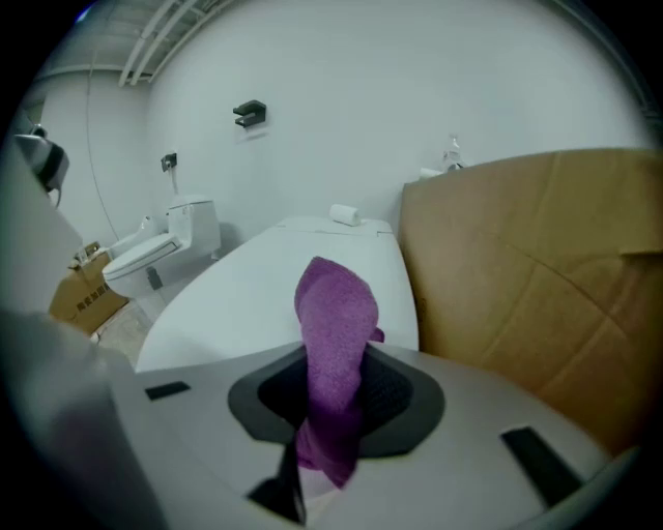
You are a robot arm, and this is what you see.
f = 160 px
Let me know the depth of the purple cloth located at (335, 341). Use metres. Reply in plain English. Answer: The purple cloth located at (335, 341) lies at roughly 0.086 meters from the camera.
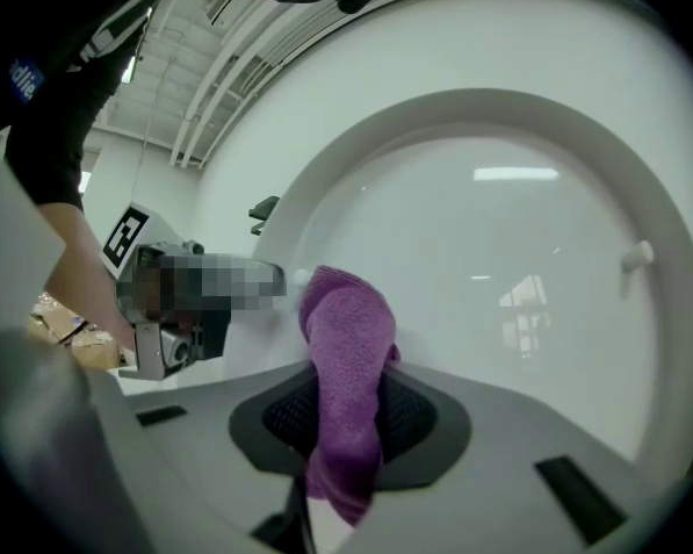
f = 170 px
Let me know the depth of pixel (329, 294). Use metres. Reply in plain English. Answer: Pixel (329, 294) lies at roughly 0.106 meters from the camera.
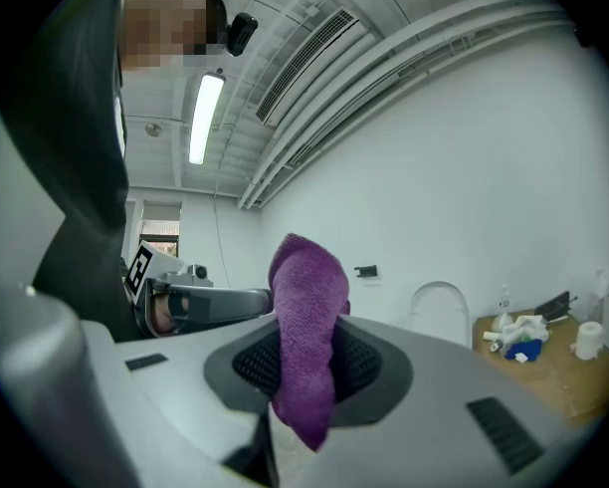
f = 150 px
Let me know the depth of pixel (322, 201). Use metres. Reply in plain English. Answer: Pixel (322, 201) lies at roughly 1.668 meters from the camera.
